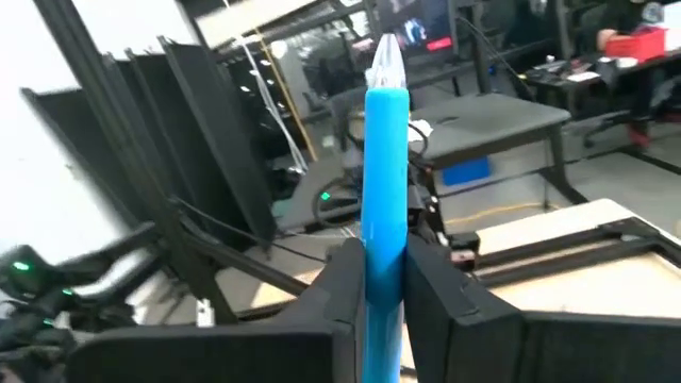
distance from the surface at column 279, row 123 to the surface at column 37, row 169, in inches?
Approximately 74.4 in.
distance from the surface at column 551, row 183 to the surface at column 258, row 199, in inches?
Approximately 94.4 in.
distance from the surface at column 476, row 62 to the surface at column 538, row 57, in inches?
Approximately 97.7 in.
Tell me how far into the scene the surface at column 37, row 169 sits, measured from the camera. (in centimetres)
It's about 229.1 cm away.
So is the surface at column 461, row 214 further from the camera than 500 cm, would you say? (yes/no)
no
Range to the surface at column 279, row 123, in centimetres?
343.4 cm, roughly.
